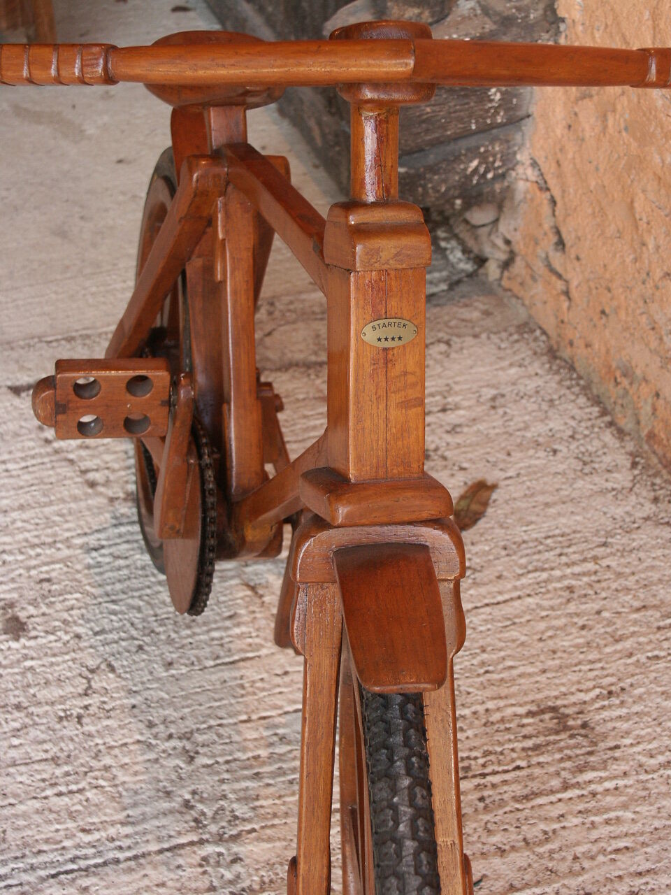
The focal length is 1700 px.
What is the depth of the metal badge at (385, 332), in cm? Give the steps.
Opposite edges: (360, 334), (417, 331)
Real size ≈ 3.9 cm
Size in the image = √((417 - 360)² + (334 - 331)²) = 57 px
Distance from the camera = focal length × real size / size in the image = 1700 × 3.9 / 57 = 116.3 cm
